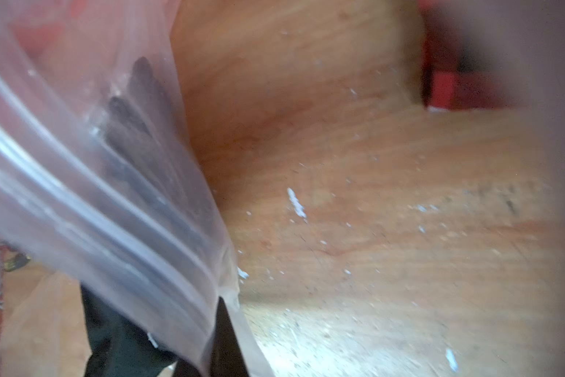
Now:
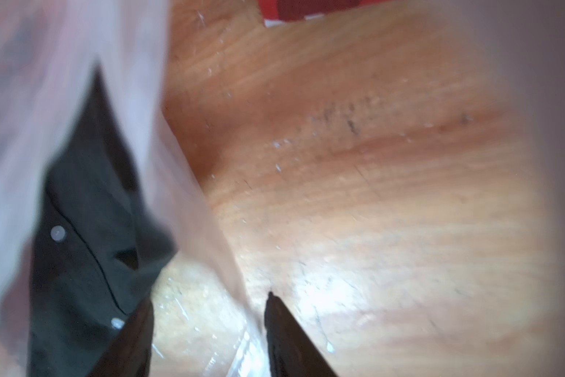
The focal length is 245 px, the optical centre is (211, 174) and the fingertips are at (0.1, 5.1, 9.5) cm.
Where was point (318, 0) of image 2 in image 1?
[492, 100]
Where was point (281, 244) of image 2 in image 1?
[419, 301]
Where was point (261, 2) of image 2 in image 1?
[433, 94]
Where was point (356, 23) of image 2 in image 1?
[518, 117]
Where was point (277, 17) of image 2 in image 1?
[445, 106]
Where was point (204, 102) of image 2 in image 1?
[347, 160]
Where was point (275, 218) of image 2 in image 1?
[414, 275]
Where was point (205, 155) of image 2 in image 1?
[342, 204]
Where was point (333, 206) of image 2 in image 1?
[483, 276]
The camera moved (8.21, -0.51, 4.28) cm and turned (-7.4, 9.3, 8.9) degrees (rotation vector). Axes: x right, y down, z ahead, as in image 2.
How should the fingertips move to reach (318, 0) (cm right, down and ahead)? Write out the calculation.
Same point in image 1: (492, 100)
Lens distortion: small
Corrected for the turn = (492, 100) rotated by (7.4, -9.3, -8.9) degrees = (411, 42)
Parallax in x = 411 − 318 = 93 px
Pixels from centre = 411 − 211 = 200 px
Depth = (focal length × move right − pixels from centre × move ahead) ÷ parallax = (245 × 8.21 − 200 × 4.28) ÷ 93 = (2011.45 − 856) ÷ 93 = 1155.45 ÷ 93 = 12.4 cm
Right of the camera ≈ 5.4 cm
Down from the camera ≈ -8.2 cm
From the fingertips = (right, down, depth) − fingertips = (5.4, -8.2, 12.4) − (0.1, 5.1, 9.5) = (5.3, -13.3, 2.9) cm
Between the fingers? no
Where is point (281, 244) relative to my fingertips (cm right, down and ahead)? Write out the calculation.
Same point in image 1: (419, 301)
Lens distortion: small
Corrected for the turn = (419, 301) rotated by (7.4, -9.3, -8.9) degrees = (363, 227)
Parallax in x = 363 − 281 = 82 px
Pixels from centre = 363 − 211 = 152 px
Depth = (focal length × move right − pixels from centre × move ahead) ÷ parallax = (245 × 8.21 − 152 × 4.28) ÷ 82 = (2011.45 − 650.56) ÷ 82 = 1360.89 ÷ 82 = 16.6 cm
Right of the camera ≈ 4.8 cm
Down from the camera ≈ 4.4 cm
From the fingertips = (right, down, depth) − fingertips = (4.8, 4.4, 16.6) − (0.1, 5.1, 9.5) = (4.7, -0.7, 7.1) cm
Between the fingers? no
